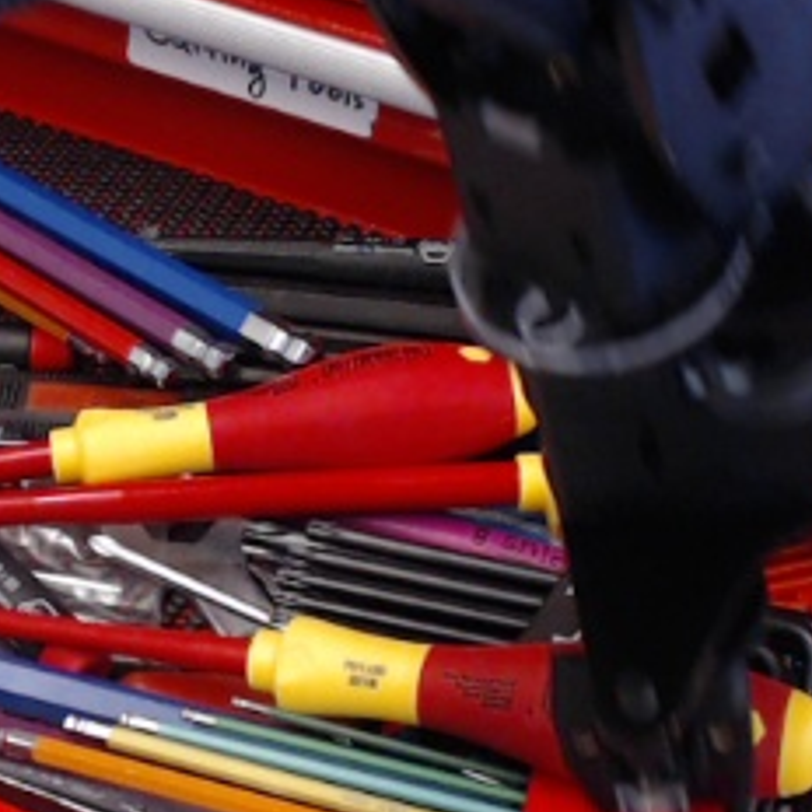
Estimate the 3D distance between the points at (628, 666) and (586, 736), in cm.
2.0
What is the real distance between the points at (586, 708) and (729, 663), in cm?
2.2
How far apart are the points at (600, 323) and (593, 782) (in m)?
0.083
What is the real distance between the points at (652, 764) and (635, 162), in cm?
9.5
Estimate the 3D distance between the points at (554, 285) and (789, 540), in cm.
5.7
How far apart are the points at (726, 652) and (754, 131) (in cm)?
9.3
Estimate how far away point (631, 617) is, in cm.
30.4
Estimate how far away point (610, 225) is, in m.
0.259
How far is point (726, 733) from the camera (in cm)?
31.0
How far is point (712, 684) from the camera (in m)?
0.311
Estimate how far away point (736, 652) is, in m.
0.316
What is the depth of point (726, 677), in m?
0.311
